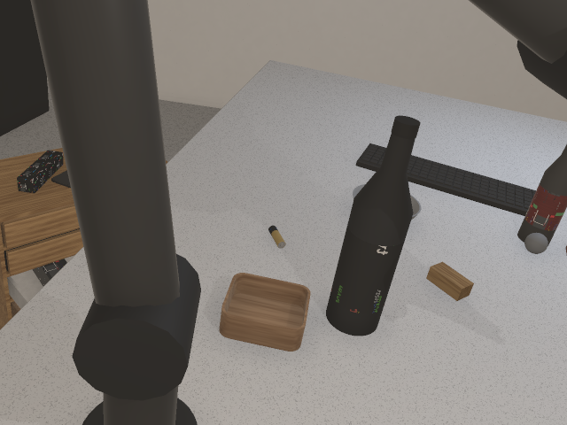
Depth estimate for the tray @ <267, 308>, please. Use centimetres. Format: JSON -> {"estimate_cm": 75.9}
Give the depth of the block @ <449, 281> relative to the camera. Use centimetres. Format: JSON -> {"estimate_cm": 85.2}
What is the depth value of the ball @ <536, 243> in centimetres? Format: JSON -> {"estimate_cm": 99.3}
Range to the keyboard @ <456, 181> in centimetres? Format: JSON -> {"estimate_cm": 120.8}
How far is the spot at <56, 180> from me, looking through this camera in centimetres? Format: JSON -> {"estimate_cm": 152.4}
